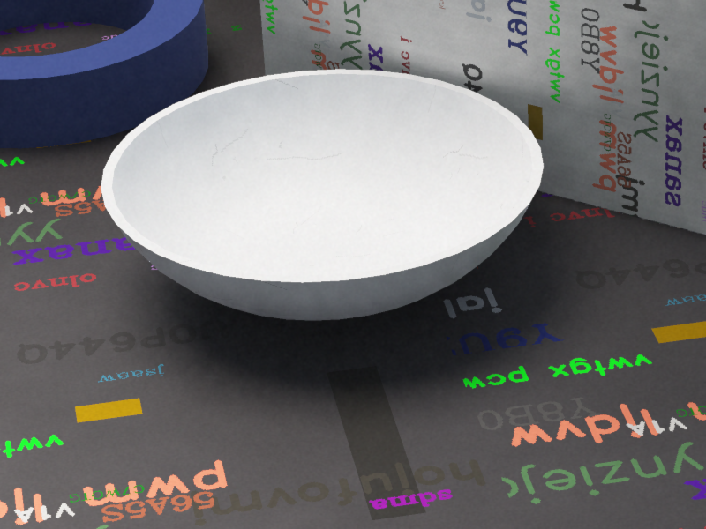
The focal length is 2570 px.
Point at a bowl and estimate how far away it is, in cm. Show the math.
Pixel: (323, 190)
Opposite edges: (105, 205), (539, 184)
Apparent span = sqrt((539 - 105)^2 + (205 - 184)^2) = 435 px
True span: about 12.0 cm
Distance = focal length * true span / apparent span = 2570 * 12.0 / 435 = 70.9 cm
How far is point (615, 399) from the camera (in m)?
0.670
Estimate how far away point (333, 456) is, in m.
0.654
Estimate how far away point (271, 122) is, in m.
0.769
